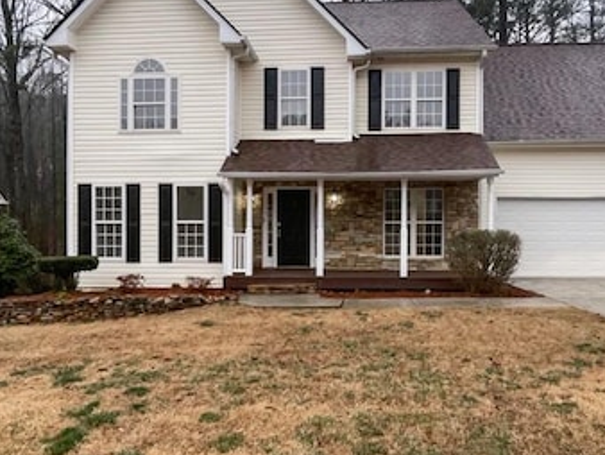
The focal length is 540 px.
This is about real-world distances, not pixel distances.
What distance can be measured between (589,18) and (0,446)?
2422cm

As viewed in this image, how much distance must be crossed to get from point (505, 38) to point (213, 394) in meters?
19.8

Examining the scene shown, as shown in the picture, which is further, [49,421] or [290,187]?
[290,187]

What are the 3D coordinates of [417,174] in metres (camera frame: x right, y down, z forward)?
(2.59, -1.19, 11.84)

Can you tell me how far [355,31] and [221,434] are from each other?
12355 mm

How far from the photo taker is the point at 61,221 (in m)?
24.4

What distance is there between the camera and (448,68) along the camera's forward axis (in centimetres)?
1359

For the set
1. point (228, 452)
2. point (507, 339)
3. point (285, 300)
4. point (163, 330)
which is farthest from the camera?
point (285, 300)

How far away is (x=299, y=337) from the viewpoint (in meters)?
7.94

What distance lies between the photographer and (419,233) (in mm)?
13908

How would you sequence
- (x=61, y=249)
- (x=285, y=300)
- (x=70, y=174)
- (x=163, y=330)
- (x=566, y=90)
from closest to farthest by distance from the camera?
(x=163, y=330) < (x=285, y=300) < (x=70, y=174) < (x=566, y=90) < (x=61, y=249)

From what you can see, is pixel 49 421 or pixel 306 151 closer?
pixel 49 421

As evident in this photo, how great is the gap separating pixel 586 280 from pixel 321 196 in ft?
25.3

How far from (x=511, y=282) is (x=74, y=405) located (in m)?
11.1

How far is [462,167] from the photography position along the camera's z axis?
11924mm

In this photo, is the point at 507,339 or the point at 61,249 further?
the point at 61,249

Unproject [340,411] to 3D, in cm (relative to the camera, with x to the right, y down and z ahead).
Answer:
(37, 167, 513)

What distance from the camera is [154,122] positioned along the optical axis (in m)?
13.0

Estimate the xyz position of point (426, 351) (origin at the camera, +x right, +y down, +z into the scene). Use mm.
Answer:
(1613, 1572, 6980)

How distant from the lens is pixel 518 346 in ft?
23.2

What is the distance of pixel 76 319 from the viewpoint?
35.9 ft

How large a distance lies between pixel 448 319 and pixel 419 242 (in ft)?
17.1

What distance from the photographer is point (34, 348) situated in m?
8.40
